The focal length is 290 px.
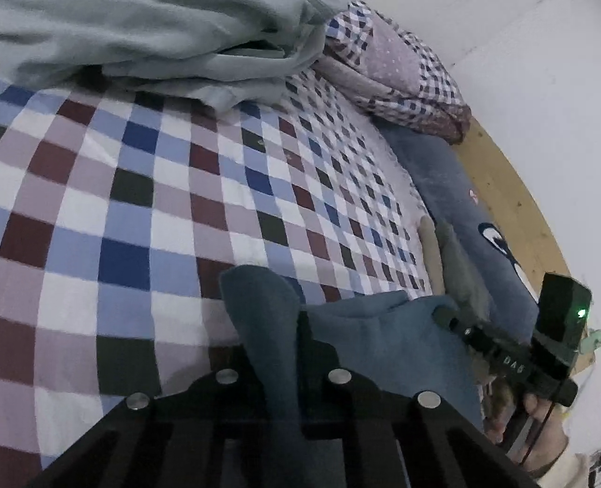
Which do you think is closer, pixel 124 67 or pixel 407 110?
pixel 124 67

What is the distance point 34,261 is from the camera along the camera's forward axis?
3.14 inches

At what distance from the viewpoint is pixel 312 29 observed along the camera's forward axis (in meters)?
0.30

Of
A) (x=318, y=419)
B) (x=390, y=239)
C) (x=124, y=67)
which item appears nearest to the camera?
(x=318, y=419)

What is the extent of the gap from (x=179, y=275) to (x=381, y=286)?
9.28 inches

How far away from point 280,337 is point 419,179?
89.5 cm

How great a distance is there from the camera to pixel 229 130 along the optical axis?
0.23 m

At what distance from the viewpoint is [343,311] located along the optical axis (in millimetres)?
203

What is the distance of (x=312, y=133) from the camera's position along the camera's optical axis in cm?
36.4

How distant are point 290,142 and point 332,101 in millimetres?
358

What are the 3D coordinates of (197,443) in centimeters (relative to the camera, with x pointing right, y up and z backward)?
(-2.4, -4.8, -5.4)

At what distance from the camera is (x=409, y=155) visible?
915 mm

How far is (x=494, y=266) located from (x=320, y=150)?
2.023ft

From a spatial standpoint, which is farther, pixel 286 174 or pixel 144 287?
pixel 286 174

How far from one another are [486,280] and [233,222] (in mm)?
720

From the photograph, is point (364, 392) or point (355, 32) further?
point (355, 32)

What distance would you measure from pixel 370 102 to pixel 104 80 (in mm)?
772

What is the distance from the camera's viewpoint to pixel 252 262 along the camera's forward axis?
0.17 metres

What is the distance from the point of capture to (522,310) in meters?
0.57

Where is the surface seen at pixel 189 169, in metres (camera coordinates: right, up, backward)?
(-0.073, 0.050, -0.176)

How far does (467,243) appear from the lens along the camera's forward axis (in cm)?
71.6

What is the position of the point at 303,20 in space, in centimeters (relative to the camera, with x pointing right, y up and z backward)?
(0.7, 21.0, -21.1)

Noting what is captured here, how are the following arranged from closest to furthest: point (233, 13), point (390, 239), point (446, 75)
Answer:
1. point (233, 13)
2. point (390, 239)
3. point (446, 75)
